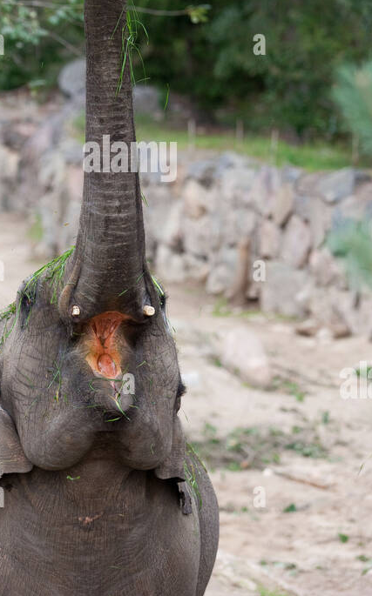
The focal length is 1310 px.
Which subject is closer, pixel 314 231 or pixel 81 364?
pixel 81 364

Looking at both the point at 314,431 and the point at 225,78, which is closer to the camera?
the point at 314,431

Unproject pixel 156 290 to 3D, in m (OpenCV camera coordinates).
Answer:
(-0.09, -0.02, 3.81)

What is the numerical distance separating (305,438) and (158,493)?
8.77 metres

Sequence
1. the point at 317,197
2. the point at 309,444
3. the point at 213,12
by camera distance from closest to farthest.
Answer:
the point at 309,444 → the point at 317,197 → the point at 213,12

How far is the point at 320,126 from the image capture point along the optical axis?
19.7 metres

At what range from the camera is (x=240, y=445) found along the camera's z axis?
40.7 feet

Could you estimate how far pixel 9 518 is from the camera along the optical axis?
12.9 ft

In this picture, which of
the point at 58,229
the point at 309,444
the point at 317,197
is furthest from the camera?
the point at 58,229

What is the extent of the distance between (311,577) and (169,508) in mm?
5565

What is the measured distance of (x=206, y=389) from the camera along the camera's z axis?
1365 centimetres

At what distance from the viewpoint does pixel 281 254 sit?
17.2 m

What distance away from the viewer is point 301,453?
1229cm

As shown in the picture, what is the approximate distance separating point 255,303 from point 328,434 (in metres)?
5.18

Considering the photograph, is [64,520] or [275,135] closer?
[64,520]

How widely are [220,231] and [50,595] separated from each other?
14.4 m

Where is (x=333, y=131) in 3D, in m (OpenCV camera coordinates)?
(2.09, -2.36, 18.53)

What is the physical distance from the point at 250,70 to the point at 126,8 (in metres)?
18.2

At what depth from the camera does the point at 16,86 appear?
1055 inches

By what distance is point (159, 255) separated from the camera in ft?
63.2

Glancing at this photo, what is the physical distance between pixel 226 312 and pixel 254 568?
828cm

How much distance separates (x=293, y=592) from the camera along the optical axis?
351 inches

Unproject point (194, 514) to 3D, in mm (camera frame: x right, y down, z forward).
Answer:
(26, 675, 4158)
